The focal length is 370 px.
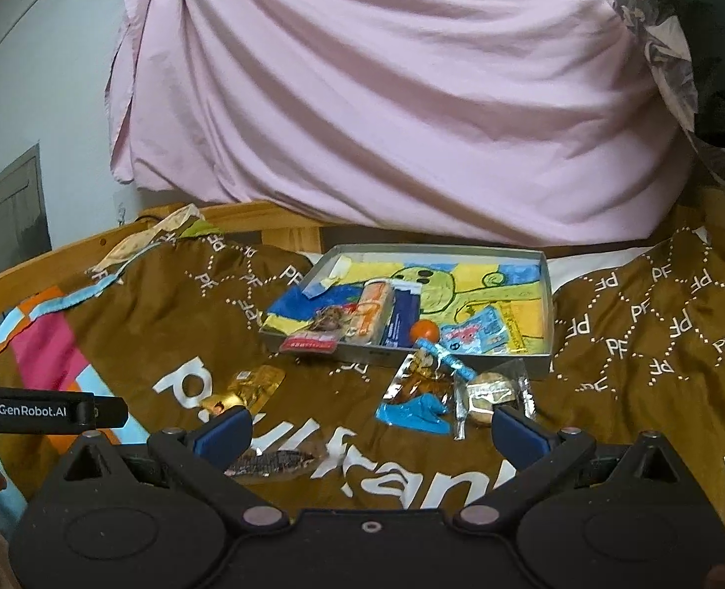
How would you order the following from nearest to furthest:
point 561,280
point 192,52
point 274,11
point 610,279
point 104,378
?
1. point 104,378
2. point 610,279
3. point 561,280
4. point 274,11
5. point 192,52

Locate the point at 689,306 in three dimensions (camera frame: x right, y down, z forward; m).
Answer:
(0.375, 0.005, 0.302)

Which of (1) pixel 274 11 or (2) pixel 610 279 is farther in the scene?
(1) pixel 274 11

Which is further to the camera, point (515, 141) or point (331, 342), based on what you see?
point (515, 141)

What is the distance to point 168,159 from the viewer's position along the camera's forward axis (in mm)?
656

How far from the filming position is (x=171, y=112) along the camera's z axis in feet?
2.05

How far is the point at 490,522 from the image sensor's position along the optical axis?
50 mm

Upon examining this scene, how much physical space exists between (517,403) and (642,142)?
0.53 meters

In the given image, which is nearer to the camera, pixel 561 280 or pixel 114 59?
pixel 561 280

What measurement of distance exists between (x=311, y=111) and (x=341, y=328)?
14.42 inches

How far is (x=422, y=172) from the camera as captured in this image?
543mm

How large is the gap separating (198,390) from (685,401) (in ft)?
1.59

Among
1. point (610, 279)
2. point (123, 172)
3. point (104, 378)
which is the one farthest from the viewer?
point (123, 172)

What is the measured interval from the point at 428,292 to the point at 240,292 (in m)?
0.27

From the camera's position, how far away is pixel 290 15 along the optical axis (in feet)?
1.74

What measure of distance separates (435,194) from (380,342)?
0.26 metres

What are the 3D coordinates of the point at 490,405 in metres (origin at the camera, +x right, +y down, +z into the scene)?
(0.114, 0.098, 0.305)

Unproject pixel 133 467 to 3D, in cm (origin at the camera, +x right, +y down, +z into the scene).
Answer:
(-5.7, 4.1, 7.0)

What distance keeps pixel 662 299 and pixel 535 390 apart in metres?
0.22

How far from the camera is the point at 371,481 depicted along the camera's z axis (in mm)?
251

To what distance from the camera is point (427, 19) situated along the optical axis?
515 mm

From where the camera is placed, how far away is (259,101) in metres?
0.59

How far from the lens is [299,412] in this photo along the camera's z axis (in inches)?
13.71
